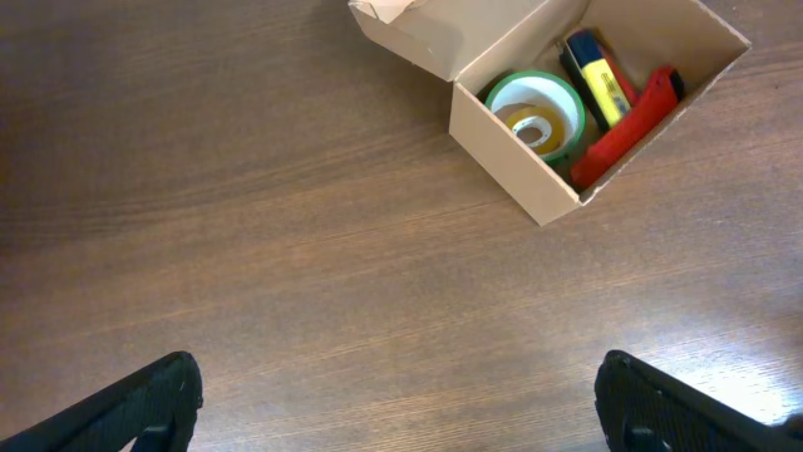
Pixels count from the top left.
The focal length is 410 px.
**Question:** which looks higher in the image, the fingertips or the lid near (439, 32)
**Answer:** The lid near (439, 32).

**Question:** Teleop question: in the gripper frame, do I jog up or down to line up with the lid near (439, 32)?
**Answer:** up

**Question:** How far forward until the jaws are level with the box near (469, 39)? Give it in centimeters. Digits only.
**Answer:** 29.1

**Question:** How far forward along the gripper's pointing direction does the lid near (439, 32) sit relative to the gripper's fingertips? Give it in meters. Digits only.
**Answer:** 0.305

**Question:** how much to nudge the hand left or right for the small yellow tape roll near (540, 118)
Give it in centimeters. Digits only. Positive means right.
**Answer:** +13.5

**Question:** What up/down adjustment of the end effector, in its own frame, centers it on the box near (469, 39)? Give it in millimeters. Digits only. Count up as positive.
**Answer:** +64

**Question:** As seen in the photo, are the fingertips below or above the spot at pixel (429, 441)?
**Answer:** Above.

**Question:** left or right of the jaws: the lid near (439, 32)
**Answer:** right

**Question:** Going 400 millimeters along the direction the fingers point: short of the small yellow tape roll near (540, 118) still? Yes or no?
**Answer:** No.

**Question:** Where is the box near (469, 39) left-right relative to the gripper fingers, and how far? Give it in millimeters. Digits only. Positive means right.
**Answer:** +54

